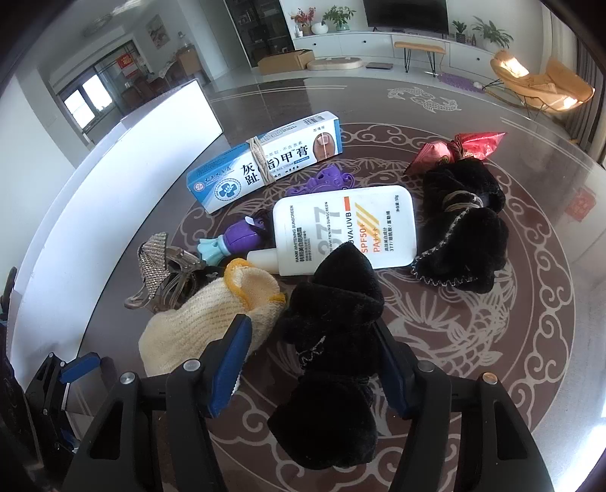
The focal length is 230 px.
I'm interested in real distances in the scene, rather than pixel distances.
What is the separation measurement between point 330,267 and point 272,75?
2990 millimetres

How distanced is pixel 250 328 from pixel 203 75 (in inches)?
186.02

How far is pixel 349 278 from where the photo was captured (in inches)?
4.18

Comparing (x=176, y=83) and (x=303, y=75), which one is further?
(x=176, y=83)

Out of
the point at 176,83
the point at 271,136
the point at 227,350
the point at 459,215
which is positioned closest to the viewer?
the point at 227,350

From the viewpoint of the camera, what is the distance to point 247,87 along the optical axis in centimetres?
43.2

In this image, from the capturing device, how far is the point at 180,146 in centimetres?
25.1

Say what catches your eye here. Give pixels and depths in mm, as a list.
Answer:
- purple toy [242, 237]: 156 mm
- glove [197, 326]: 116 mm
- blue ointment box [265, 163]: 184 mm
- black velvet pouch [330, 337]: 96 mm
- sunscreen bottle [341, 231]: 137 mm

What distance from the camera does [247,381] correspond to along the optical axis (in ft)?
0.41

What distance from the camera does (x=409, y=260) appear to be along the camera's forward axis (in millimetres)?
131

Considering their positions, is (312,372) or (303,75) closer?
(312,372)

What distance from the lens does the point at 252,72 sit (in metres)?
2.47

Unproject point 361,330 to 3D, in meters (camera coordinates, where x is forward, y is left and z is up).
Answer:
(0.095, -0.023, -0.030)

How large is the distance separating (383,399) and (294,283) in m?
0.09

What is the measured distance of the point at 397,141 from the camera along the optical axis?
0.21 meters

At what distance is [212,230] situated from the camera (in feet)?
0.65

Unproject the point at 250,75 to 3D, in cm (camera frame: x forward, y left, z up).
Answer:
(238.9, 76.1, 252.9)

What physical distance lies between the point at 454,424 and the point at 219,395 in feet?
0.40
